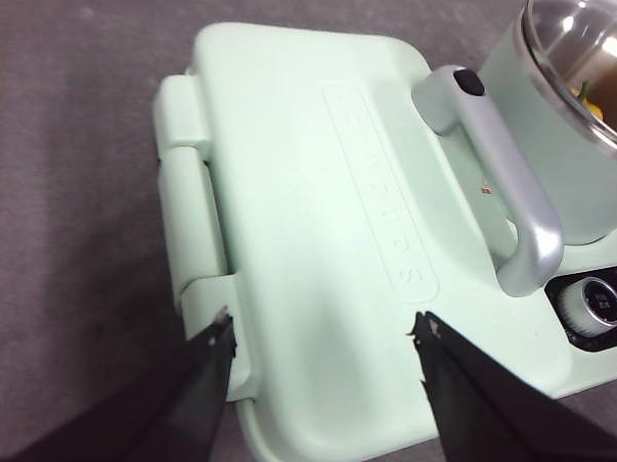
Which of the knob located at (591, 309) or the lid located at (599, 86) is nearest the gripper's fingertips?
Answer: The knob.
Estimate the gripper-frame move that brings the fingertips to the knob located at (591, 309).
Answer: Right by 15.9 cm / down by 8.1 cm / forward by 14.1 cm.
